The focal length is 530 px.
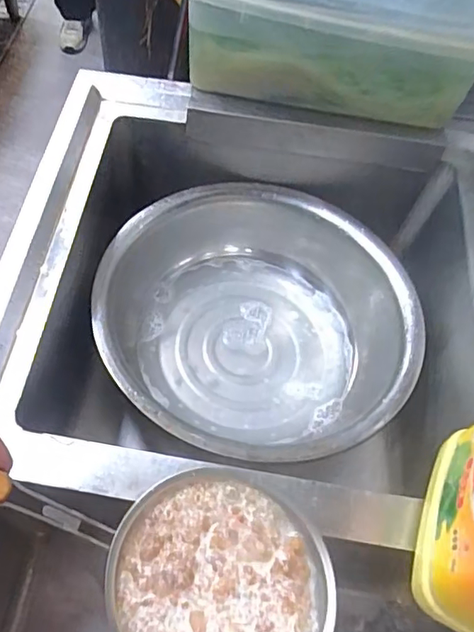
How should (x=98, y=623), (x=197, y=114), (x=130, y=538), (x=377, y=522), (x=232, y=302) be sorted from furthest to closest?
(x=232, y=302), (x=197, y=114), (x=98, y=623), (x=377, y=522), (x=130, y=538)

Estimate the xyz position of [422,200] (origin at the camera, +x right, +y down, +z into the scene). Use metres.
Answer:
(0.289, -0.182, 0.902)

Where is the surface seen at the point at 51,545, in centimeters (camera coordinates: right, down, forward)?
(-26.0, 32.0, 69.4)

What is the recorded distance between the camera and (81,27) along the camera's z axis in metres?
2.11

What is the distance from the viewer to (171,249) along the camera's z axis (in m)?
0.90

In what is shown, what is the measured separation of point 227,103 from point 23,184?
1205 millimetres

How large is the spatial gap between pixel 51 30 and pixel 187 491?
94.06 inches

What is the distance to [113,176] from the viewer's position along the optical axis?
33.92 inches

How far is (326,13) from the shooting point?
716mm

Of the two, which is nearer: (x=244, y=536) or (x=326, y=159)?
(x=244, y=536)

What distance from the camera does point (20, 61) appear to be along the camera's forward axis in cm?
206.6

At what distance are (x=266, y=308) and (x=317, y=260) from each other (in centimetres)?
11.9

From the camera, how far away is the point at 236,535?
43.3 cm

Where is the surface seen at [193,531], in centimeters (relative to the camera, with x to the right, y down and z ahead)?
(-3.8, 17.8, 42.7)

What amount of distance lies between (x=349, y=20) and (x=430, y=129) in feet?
0.72

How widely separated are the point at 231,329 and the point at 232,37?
43.7 centimetres

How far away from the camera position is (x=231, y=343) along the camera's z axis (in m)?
0.90

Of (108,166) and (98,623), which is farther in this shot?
(108,166)

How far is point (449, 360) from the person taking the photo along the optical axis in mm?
775

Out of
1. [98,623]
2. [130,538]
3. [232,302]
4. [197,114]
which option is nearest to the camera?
[130,538]

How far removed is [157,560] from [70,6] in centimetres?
224.3

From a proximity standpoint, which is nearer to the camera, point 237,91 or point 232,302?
point 237,91

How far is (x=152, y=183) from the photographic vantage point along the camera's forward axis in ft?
2.86
